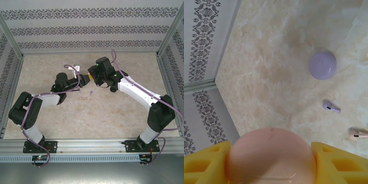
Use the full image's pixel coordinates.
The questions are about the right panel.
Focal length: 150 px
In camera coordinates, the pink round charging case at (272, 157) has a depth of seven centimetres.
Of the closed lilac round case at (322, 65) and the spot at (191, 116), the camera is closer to the closed lilac round case at (322, 65).
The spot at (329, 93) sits twenty-eight centimetres from the camera.
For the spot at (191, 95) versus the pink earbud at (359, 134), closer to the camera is the pink earbud at (359, 134).
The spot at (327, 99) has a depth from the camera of twenty-nine centimetres.
